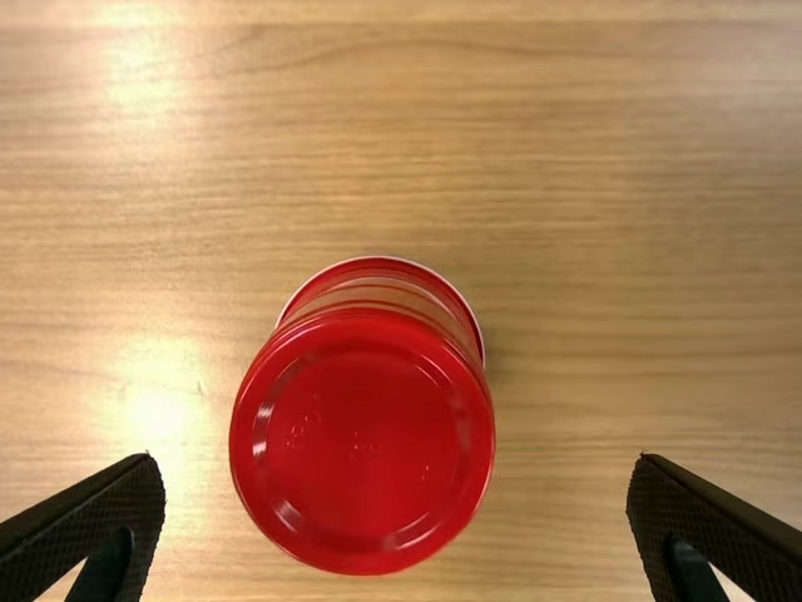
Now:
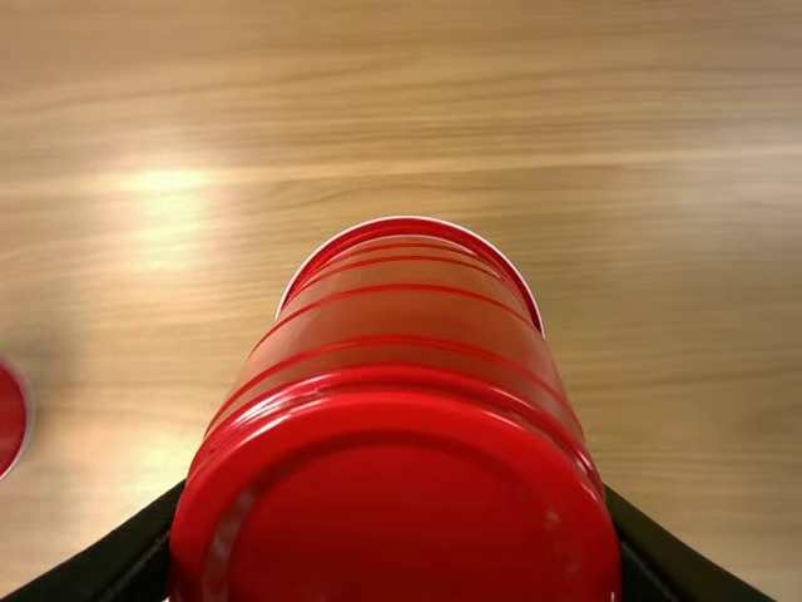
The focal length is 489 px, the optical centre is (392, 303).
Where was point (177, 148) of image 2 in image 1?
out of view
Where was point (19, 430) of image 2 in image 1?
out of view
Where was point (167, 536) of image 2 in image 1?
on the gripper
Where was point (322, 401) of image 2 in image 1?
moved
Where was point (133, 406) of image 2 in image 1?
[39, 361]
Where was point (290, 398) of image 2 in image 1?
moved
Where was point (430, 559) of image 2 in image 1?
moved
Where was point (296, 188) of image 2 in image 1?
[258, 42]
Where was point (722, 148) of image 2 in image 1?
out of view
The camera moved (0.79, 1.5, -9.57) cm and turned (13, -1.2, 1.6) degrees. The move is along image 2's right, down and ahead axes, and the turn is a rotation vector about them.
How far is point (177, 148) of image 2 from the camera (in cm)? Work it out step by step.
Match in image 1: out of view, so can't triangulate
Depth ≈ 34.1 cm
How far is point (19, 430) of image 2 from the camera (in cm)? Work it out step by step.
Match in image 1: out of view, so can't triangulate
Depth ≈ 29.6 cm
